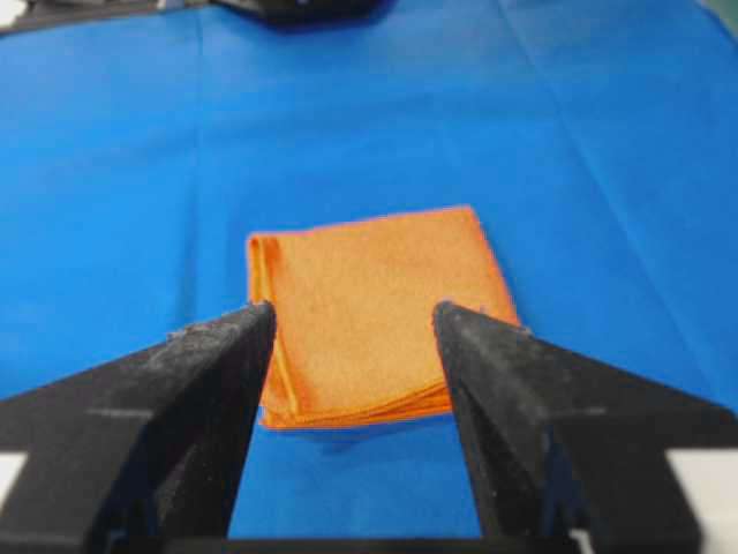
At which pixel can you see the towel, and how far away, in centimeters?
(369, 270), 44.6 centimeters

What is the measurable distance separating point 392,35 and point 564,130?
0.207 metres

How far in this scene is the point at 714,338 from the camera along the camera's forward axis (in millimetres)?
410

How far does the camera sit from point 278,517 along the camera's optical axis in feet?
1.162

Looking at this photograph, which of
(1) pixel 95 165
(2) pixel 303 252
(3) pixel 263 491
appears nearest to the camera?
(3) pixel 263 491

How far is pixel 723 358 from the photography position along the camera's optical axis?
400 mm

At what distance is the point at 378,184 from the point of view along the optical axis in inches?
20.76

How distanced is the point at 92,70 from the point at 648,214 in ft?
1.608

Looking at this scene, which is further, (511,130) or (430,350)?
(511,130)

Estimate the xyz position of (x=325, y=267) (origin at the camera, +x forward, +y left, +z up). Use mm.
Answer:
(449, 23, 12)

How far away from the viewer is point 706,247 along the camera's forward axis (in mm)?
461

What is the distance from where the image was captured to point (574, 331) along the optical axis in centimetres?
41.9

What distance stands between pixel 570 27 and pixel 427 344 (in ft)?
1.309

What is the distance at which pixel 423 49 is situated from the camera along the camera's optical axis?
65.7 cm

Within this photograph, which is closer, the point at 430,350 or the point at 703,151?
the point at 430,350

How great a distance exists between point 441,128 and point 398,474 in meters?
0.299

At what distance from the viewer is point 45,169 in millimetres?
571

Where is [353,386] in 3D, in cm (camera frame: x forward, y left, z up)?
(38.9, 0.6, -5.1)
